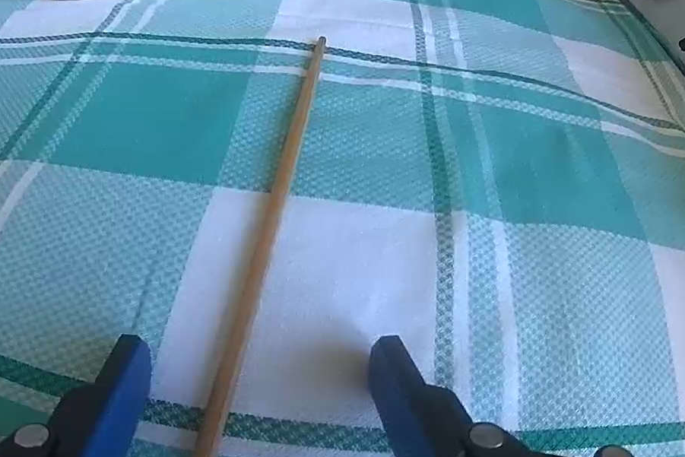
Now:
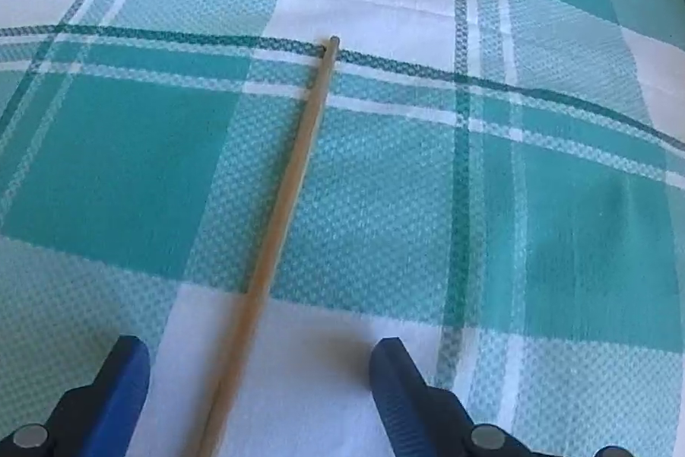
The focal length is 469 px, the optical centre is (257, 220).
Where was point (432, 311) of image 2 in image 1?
[424, 203]
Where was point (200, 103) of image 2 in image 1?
[220, 78]
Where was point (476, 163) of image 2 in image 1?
[441, 113]
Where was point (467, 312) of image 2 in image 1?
[453, 202]
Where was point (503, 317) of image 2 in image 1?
[483, 207]
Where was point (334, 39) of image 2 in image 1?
[322, 38]
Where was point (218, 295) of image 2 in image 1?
[247, 193]
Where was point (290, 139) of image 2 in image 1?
[294, 98]
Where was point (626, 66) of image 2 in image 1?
[558, 59]
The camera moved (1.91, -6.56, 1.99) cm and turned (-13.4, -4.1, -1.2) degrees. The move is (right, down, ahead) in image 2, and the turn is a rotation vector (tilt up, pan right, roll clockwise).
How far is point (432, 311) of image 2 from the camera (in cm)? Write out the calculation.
In image 1: (424, 203)
Lens distortion: too large to triangulate
Depth by eye ≈ 12.5 cm
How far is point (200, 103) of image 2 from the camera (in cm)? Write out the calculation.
In image 1: (220, 78)
Lens distortion: small
Without the rotation = (220, 78) rotated by (13.4, 4.1, 1.2) degrees = (256, -53)
Shift in y = -53 - 103 = -156 px
Pixels from centre = -53 - 220 = -273 px
Depth = (focal length * move down - pixels from centre * move ahead) / shift = (469 * (-6.56) - (-273) * 1.99) / (-156) = (-3076.64 - (-543.27)) / (-156) = -2533.37 / (-156) = 16.2 cm
